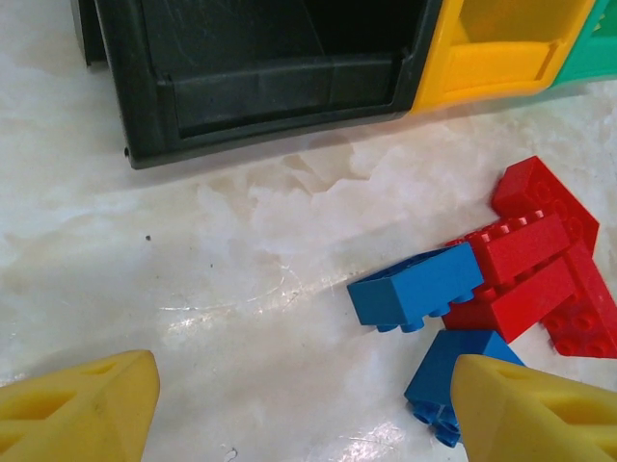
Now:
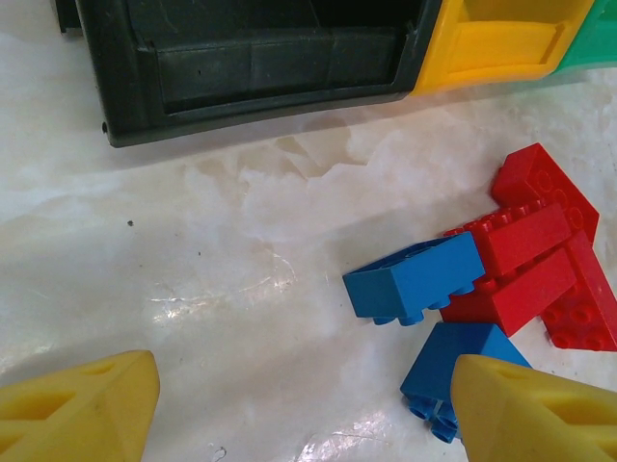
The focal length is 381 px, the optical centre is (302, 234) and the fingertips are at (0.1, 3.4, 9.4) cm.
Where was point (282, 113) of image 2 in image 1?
[288, 133]
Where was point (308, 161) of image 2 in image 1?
[313, 177]
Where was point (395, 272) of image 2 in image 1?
[395, 282]
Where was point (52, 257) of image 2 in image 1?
[77, 269]
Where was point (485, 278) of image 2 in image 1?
[484, 287]
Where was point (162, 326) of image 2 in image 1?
[177, 333]
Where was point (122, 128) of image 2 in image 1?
[143, 152]
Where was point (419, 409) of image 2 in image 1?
[423, 414]
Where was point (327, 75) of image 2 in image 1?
[329, 98]
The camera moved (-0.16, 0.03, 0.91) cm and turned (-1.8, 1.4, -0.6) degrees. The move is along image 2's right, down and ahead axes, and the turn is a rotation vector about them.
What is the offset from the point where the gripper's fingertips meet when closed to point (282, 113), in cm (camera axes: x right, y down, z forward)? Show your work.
Same point in image 1: (288, 133)
Lens distortion: small
Without the rotation = (288, 133) rotated by (1.8, -1.4, 0.6) degrees = (280, 120)
Parallax in y = 120 − 113 = 7 px, too small to triangulate
Estimated depth ≈ 13.4 cm
Right of the camera = (x − centre x) × depth / focal length = (282 − 302) × 13.4 / 381 = -0.7 cm
Down from the camera = (y − centre y) × depth / focal length = (113 − 234) × 13.4 / 381 = -4.3 cm
Offset = (right, down, depth) − fingertips = (-0.7, -4.3, 13.4) − (0.1, 3.4, 9.4) = (-0.8, -7.7, 4.0) cm
Is that point where the fingertips would close? no
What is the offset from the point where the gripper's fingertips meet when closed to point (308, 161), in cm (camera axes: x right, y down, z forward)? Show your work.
Same point in image 1: (313, 177)
Lens distortion: small
Without the rotation = (313, 177) rotated by (1.8, -1.4, 0.6) degrees = (304, 165)
Parallax in x = 304 − 308 = -4 px, too small to triangulate
Estimated depth ≈ 16.7 cm
Right of the camera = (x − centre x) × depth / focal length = (308 − 302) × 16.7 / 381 = 0.3 cm
Down from the camera = (y − centre y) × depth / focal length = (161 − 234) × 16.7 / 381 = -3.2 cm
Offset = (right, down, depth) − fingertips = (0.3, -3.2, 16.7) − (0.1, 3.4, 9.4) = (0.2, -6.6, 7.3) cm
Is that point where the fingertips would close? no
